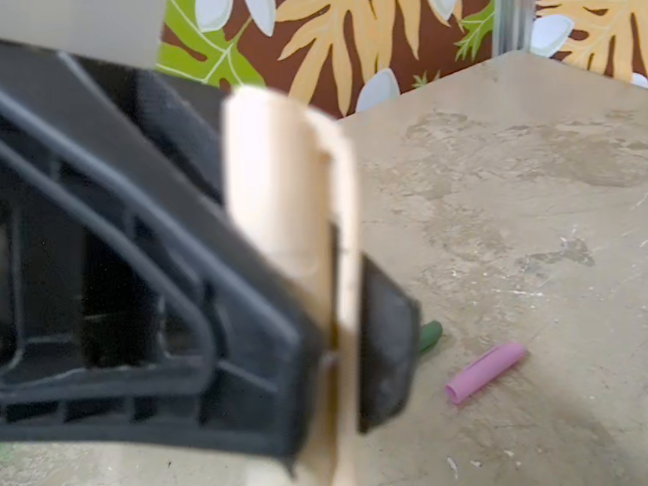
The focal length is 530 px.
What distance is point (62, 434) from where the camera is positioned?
80 millimetres

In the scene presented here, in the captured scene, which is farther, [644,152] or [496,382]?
[644,152]

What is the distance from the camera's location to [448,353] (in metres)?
0.36

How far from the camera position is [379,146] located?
2.010ft

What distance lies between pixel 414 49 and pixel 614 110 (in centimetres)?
27.3

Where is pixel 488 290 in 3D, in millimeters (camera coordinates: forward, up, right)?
(404, -35, 122)

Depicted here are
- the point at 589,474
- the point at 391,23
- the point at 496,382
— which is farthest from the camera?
the point at 391,23

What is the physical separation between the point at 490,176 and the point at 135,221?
49.8 cm

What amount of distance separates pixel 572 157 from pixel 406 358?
0.53 m

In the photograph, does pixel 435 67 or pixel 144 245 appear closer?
pixel 144 245

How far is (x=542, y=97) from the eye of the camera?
0.64 m

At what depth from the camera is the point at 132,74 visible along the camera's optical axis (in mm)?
111

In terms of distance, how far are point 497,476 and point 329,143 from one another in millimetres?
276

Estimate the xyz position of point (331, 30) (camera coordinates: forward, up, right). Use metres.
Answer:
(0.688, 0.242, 0.007)

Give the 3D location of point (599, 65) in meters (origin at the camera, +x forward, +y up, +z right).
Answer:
(0.710, 0.203, 0.341)

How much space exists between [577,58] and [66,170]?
78.1cm

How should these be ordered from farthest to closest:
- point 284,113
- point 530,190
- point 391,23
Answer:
point 391,23 → point 530,190 → point 284,113

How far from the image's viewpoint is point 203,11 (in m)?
0.61

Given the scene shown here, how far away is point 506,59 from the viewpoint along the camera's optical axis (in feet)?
2.46

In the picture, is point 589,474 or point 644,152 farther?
point 644,152

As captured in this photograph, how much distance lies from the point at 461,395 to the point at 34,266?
0.932 feet

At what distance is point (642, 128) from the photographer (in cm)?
55.2

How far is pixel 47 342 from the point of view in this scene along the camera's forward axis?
0.300 ft
